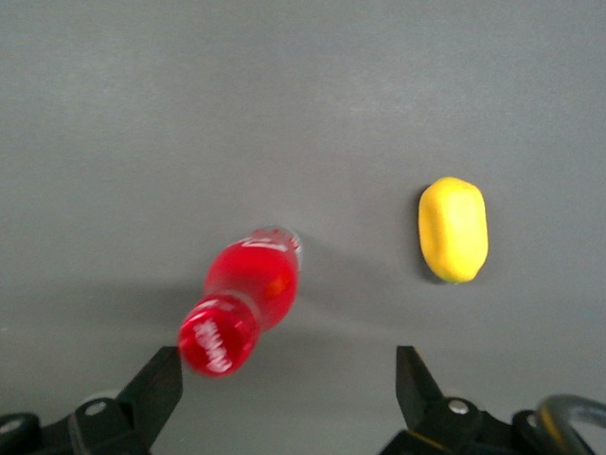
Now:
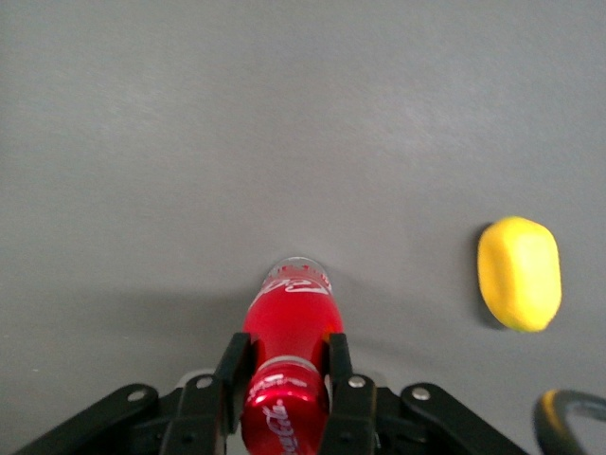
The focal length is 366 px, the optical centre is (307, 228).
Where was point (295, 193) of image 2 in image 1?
[249, 158]
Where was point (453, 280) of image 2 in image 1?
[396, 237]
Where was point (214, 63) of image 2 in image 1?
[168, 31]
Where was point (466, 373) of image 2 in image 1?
[408, 323]
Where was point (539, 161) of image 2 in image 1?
[474, 127]
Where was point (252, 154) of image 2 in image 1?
[207, 121]
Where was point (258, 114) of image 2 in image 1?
[212, 81]
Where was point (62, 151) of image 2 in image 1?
[22, 117]
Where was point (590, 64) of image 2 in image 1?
[521, 36]
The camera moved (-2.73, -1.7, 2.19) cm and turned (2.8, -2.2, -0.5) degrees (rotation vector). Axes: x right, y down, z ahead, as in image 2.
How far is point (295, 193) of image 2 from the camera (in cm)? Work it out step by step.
In image 1: (249, 158)
Lens distortion: small
Corrected for the turn = (249, 158) rotated by (-2.8, 2.2, 0.5) degrees = (264, 176)
Shift in x = 264 - 295 = -31 px
Pixels from centre = 264 - 307 = -43 px
Depth = (focal length * move right - pixels from centre * move ahead) / shift = (366 * (-2.73) - (-43) * 2.19) / (-31) = (-999.18 - (-94.17)) / (-31) = -905.01 / (-31) = 29.2 cm
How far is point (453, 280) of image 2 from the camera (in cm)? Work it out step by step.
In image 1: (396, 237)
Lens distortion: small
Corrected for the turn = (396, 237) rotated by (-2.8, 2.2, 0.5) degrees = (411, 256)
Shift in x = 411 - 453 = -42 px
Pixels from centre = 411 - 307 = 104 px
Depth = (focal length * move right - pixels from centre * move ahead) / shift = (366 * (-2.73) - 104 * 2.19) / (-42) = (-999.18 - 227.76) / (-42) = -1226.94 / (-42) = 29.2 cm
